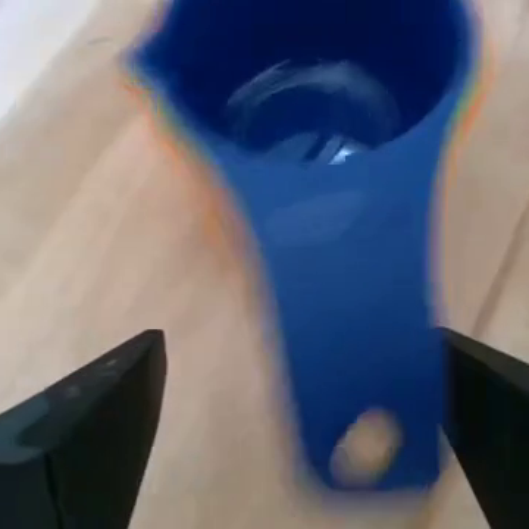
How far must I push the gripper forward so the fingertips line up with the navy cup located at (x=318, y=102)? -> Roughly 0.066 m
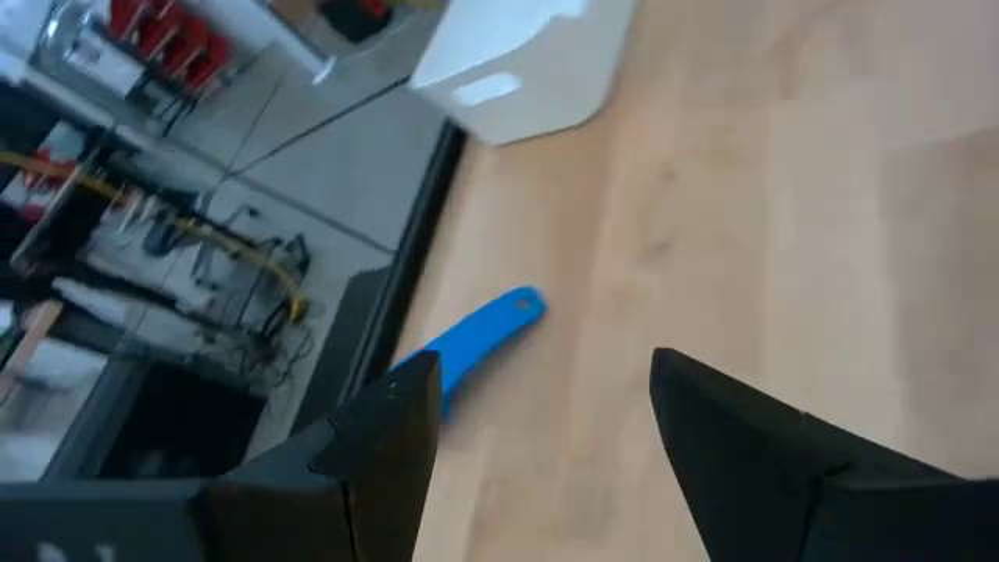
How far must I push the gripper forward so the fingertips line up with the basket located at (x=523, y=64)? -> Roughly 0.270 m
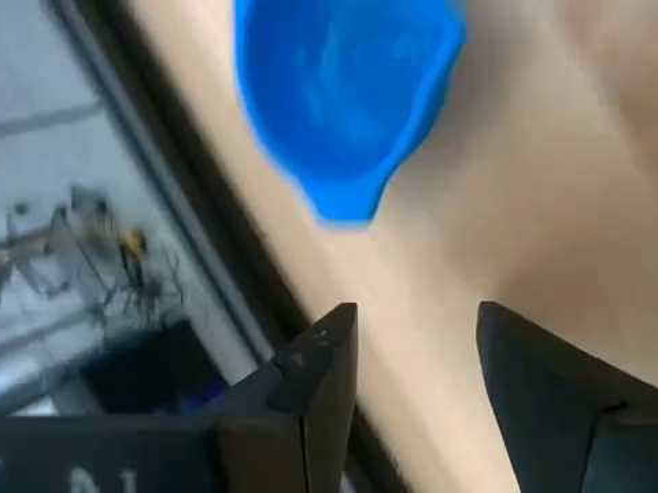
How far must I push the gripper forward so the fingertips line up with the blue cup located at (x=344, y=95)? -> Roughly 0.012 m
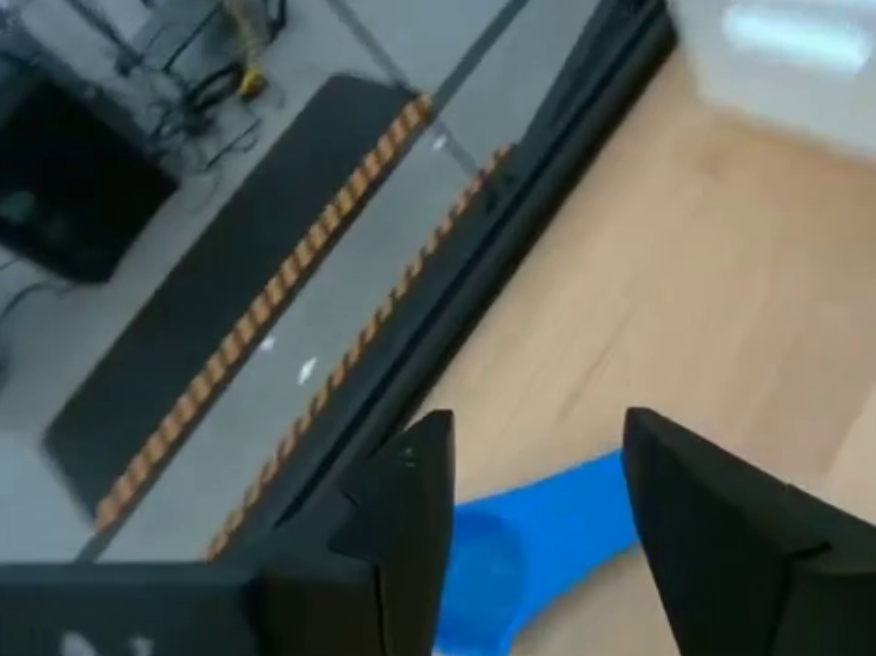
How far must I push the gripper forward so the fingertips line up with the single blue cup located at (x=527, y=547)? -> Roughly 0.086 m
